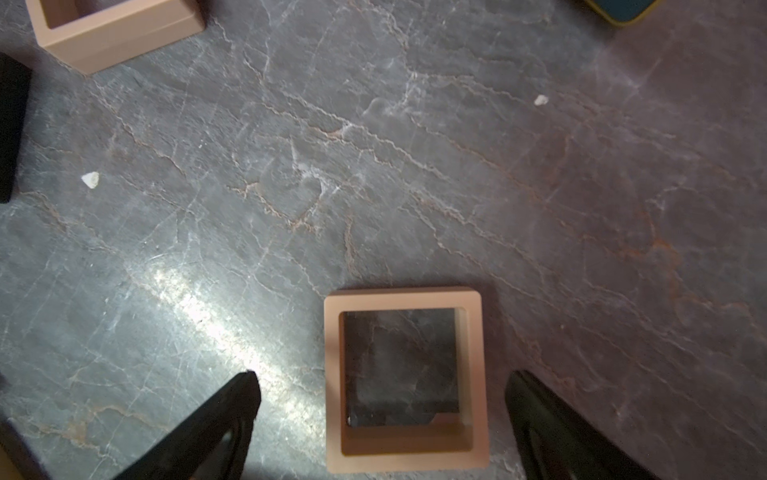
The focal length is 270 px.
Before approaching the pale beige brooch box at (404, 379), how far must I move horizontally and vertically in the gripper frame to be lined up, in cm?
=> 1.2cm right / 3.2cm down
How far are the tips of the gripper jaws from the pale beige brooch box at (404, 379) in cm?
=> 4.4cm
